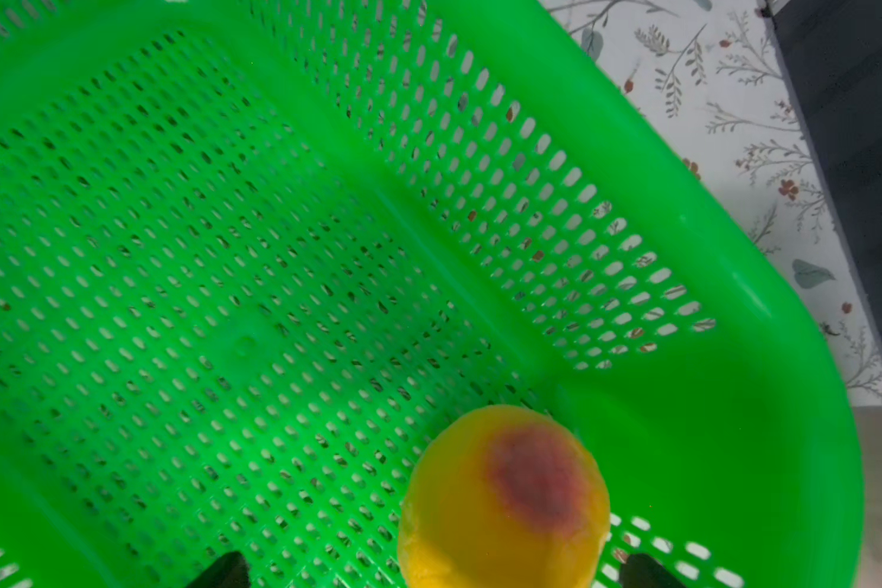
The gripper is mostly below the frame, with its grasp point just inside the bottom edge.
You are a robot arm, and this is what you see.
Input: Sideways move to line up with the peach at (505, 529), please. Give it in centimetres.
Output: Right 1.8 cm.
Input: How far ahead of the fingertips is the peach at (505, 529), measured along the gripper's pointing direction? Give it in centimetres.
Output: About 1.9 cm.
